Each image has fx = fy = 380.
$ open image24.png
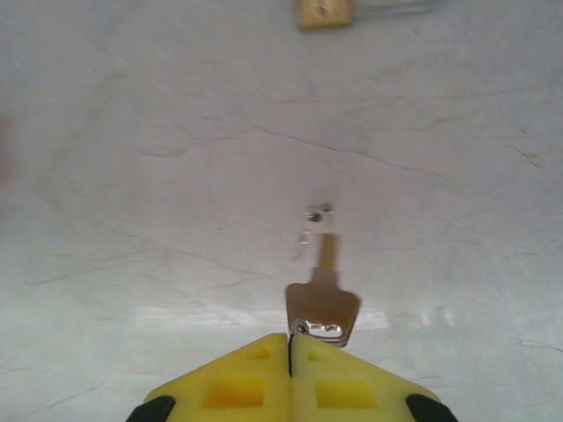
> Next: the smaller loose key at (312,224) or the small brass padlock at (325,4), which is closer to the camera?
the small brass padlock
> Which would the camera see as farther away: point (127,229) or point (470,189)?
point (127,229)
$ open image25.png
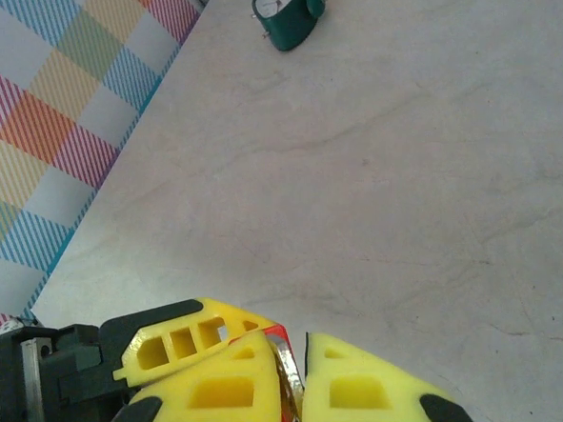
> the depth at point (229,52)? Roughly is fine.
25 inches
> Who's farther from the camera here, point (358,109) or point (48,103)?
point (48,103)
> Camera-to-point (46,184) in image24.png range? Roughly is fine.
9 inches
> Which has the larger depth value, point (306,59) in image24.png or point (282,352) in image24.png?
point (306,59) in image24.png
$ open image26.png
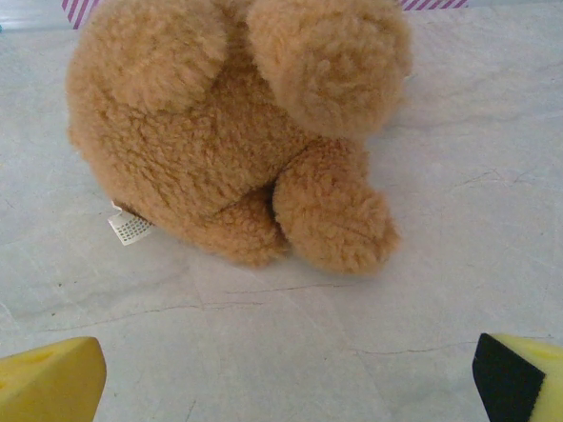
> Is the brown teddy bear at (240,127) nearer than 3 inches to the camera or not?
no
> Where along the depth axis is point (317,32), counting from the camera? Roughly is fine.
4 inches
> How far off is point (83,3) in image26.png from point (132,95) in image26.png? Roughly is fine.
15 inches
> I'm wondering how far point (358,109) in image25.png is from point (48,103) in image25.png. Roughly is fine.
21 inches
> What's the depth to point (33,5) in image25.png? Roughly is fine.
23 inches
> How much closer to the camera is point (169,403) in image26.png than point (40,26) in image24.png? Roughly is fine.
2 inches
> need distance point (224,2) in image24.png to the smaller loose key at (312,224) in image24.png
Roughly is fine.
5 inches
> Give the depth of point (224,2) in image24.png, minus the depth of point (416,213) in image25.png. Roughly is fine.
-5 inches
